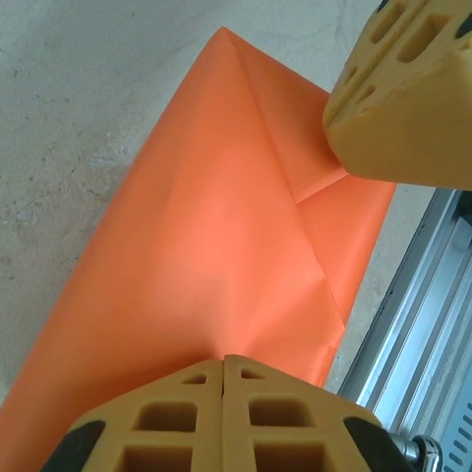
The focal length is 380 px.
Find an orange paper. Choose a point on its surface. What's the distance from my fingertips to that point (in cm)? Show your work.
Where the fingertips would meet: at (222, 373), depth ≈ 9.4 cm
Orange paper: at (233, 226), depth ≈ 9.4 cm
Forward = object depth - fingertip depth = 9.4 - 9.4 = 0.0 cm
Right of the fingertips ≈ 0.3 cm
Down from the fingertips ≈ -3.6 cm
Total distance = sqrt(forward^2 + right^2 + down^2) = sqrt(0.0^2 + 0.3^2 + (-3.6)^2) = 3.6 cm
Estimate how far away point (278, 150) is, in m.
0.100
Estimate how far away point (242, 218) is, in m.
0.095
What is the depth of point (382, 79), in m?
0.081
